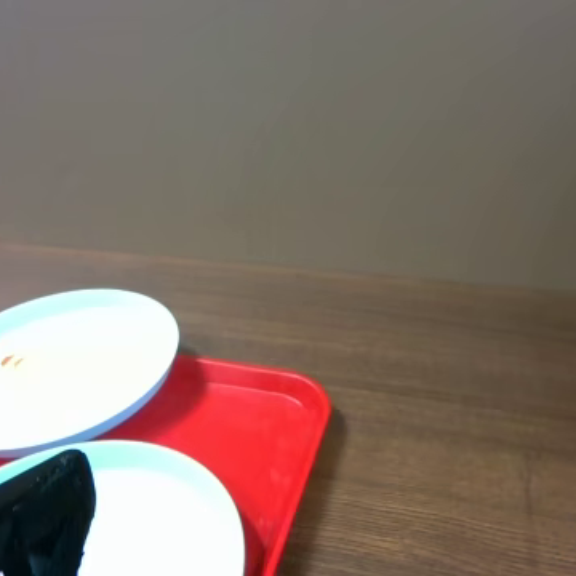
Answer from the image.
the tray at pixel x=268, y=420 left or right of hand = left
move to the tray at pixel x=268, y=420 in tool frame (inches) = 2.2 to the left / 6.9 down / 9.2 forward
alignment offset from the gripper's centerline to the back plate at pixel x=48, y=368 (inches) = 9.5 to the left / 6.4 down
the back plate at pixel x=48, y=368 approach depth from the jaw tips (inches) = 11.0
